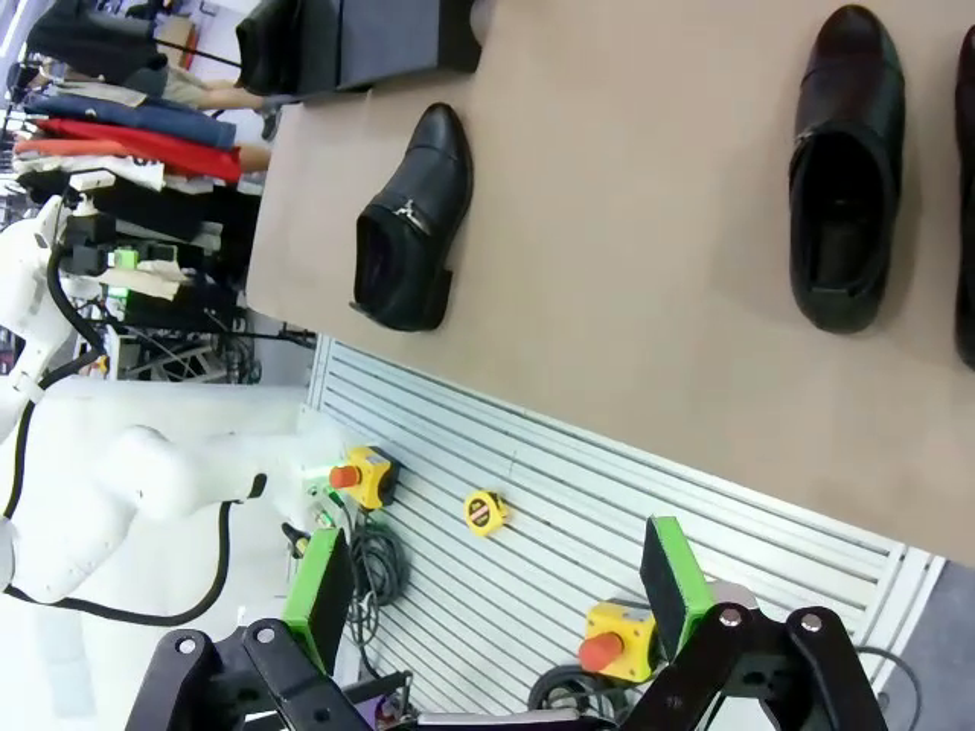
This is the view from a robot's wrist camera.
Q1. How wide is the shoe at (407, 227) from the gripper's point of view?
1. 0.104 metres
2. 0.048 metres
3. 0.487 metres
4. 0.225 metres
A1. 1

